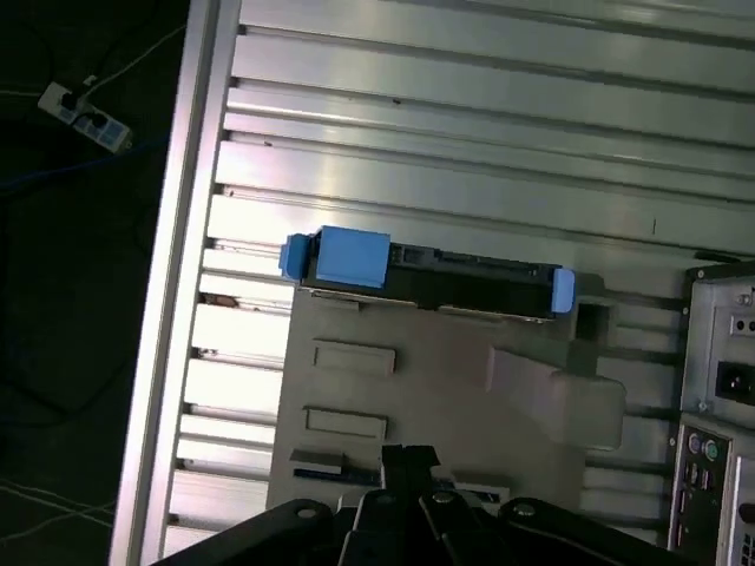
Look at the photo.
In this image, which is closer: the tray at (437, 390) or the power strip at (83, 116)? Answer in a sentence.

Looking at the tray at (437, 390) and the power strip at (83, 116), the camera sits closer to the tray.

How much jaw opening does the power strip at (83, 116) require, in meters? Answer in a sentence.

The true width of the power strip at (83, 116) is 0.072 meters.

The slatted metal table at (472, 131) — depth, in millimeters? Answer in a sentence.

In this image, the depth of the slatted metal table at (472, 131) is roughly 341 millimeters.

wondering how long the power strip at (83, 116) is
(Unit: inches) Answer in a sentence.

At its longest, the power strip at (83, 116) measures roughly 9.5 inches.

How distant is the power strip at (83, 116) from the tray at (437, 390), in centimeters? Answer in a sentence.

The 3D distance between the tray at (437, 390) and the power strip at (83, 116) comes to 120.6 centimeters.

